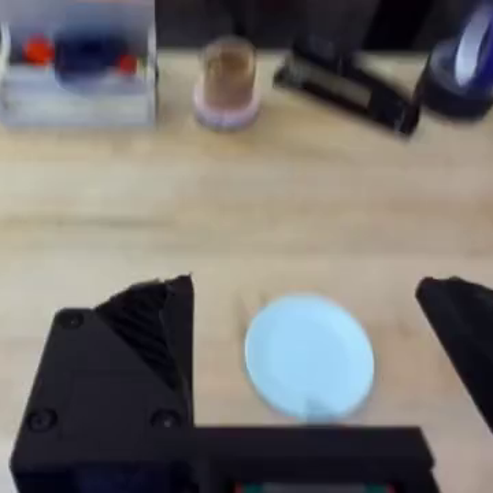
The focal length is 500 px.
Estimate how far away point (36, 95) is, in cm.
58.6
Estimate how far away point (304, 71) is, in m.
0.618
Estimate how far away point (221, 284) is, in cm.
48.6
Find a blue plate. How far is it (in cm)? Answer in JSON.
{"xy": [308, 344], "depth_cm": 45.3}
